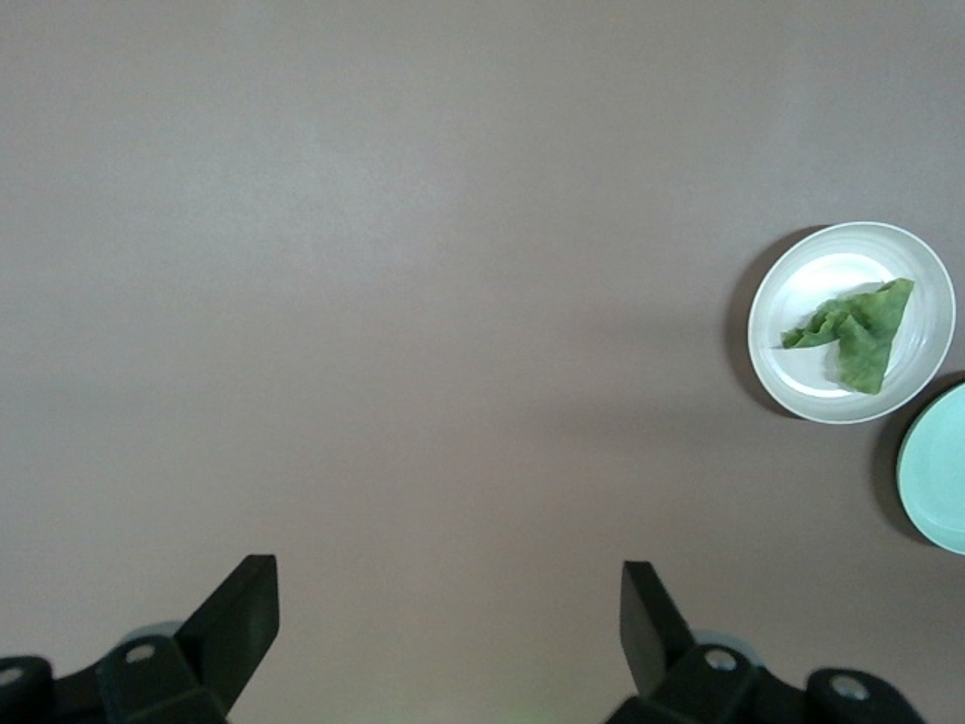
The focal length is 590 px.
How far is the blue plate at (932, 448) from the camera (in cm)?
63.4
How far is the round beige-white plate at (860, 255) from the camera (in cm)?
58.1
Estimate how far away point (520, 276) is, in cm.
58.4
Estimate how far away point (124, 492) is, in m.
0.64
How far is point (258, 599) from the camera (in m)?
0.14
